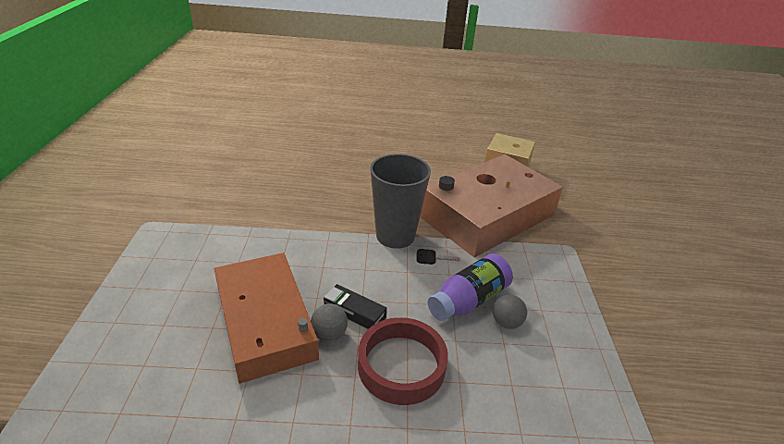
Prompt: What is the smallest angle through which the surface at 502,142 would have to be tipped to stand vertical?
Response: Around 90 degrees.

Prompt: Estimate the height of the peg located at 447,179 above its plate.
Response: Around 1 cm.

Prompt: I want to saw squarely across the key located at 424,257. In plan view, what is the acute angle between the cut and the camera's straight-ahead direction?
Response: Around 4 degrees.

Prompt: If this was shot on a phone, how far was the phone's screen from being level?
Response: Around 53 degrees.

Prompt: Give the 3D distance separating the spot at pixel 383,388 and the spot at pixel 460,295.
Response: Around 14 cm.

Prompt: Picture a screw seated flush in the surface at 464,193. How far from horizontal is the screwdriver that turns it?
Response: Around 90 degrees.

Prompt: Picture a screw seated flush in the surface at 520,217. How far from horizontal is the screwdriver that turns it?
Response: Around 0 degrees.

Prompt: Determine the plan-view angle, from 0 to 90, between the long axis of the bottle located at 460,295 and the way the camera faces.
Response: Around 47 degrees.

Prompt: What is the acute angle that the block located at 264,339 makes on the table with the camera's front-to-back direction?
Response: Around 25 degrees.

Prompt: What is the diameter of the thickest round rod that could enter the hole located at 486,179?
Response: Around 3 cm.

